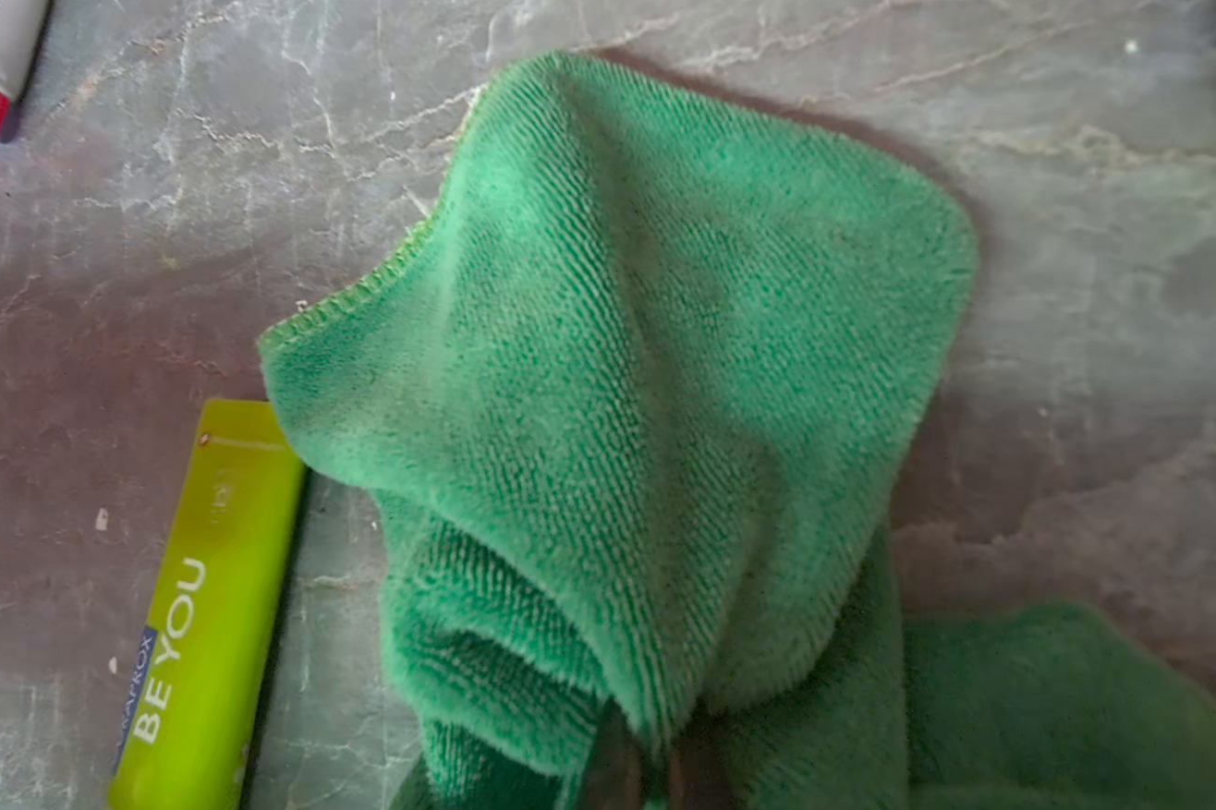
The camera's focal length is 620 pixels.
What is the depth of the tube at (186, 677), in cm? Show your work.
Actual size ≈ 3.1 cm
Opposite edges: (136, 665), (261, 697)
Size in the image = √((261 - 136)² + (697 - 665)²) = 129 px
Distance from the camera = focal length · actual size / size in the image = 620 · 3.1 / 129 = 14.9 cm
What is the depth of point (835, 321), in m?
0.116
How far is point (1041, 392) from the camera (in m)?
0.110
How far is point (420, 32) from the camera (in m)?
0.180
